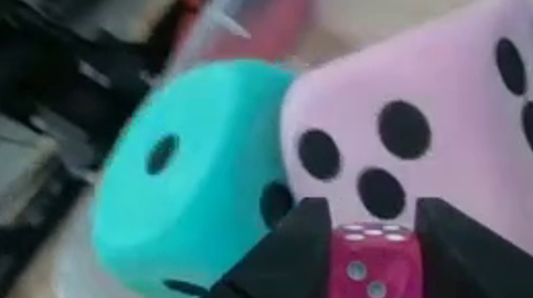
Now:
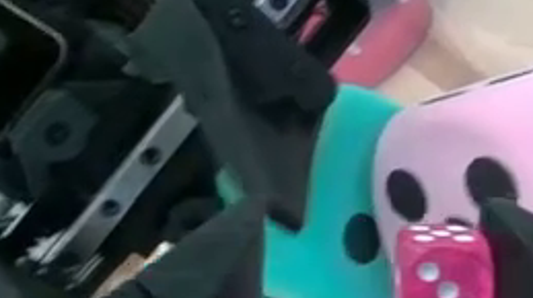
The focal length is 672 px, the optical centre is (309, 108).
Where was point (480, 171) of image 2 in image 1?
[391, 116]
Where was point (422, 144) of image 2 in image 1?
[330, 100]
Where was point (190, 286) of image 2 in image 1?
on the gripper
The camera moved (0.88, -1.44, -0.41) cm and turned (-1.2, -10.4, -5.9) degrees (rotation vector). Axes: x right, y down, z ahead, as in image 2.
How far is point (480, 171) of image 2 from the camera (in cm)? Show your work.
In image 1: (391, 116)
Lens distortion: small
Corrected for the turn = (391, 116) rotated by (1.2, 10.4, 5.9) degrees = (518, 117)
Disparity in y = 117 − 171 = -54 px
Pixels from centre = 117 − 108 = 9 px
Depth = (focal length × move down − pixels from centre × move ahead) / disparity = (672 × (-1.44) − 9 × (-0.41)) / (-54) = (-967.68 − (-3.69)) / (-54) = -963.99 / (-54) = 17.9 cm
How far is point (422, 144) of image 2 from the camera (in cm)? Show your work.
In image 1: (330, 100)
Lens distortion: small
Corrected for the turn = (330, 100) rotated by (1.2, 10.4, 5.9) degrees = (455, 94)
Disparity in y = 94 − 144 = -50 px
Pixels from centre = 94 − 108 = -14 px
Depth = (focal length × move down − pixels from centre × move ahead) / disparity = (672 × (-1.44) − (-14) × (-0.41)) / (-50) = (-967.68 − 5.74) / (-50) = -973.42 / (-50) = 19.5 cm
